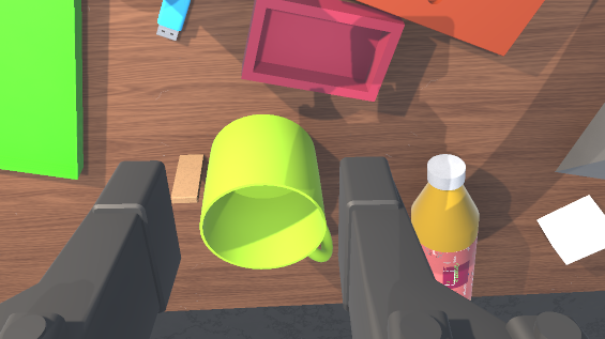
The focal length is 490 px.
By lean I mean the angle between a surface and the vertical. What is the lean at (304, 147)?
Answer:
1 deg
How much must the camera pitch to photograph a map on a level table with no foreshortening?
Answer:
42 deg
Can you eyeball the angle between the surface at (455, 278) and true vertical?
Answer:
83 deg
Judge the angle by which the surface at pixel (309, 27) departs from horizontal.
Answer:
0 deg
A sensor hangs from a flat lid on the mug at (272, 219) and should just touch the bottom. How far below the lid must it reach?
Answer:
7.6 cm
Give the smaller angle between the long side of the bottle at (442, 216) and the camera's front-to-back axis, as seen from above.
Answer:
4 deg
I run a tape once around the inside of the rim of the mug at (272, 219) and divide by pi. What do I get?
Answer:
8.8 cm
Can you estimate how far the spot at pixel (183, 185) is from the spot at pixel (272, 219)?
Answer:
8.5 cm
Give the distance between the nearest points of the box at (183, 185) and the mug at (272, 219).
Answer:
0.5 cm
